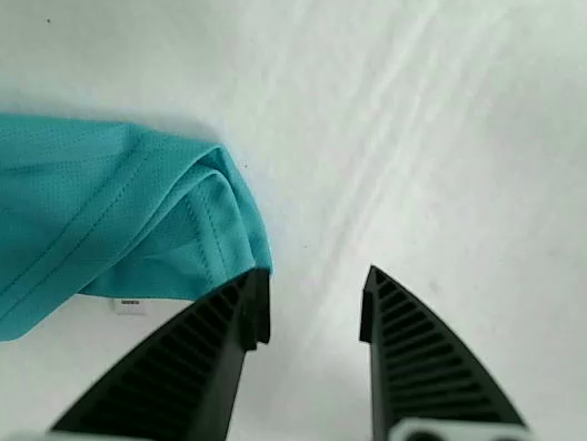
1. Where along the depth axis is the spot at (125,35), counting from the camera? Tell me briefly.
Somewhere near 6.4 inches.
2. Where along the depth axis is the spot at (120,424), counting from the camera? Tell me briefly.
Somewhere near 3.2 inches.
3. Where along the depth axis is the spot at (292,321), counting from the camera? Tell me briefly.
Somewhere near 8.6 inches.
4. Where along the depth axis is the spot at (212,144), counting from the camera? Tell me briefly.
Somewhere near 6.8 inches.
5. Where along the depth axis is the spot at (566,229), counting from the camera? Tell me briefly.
Somewhere near 7.9 inches.
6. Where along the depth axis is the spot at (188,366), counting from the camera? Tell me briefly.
Somewhere near 3.8 inches.
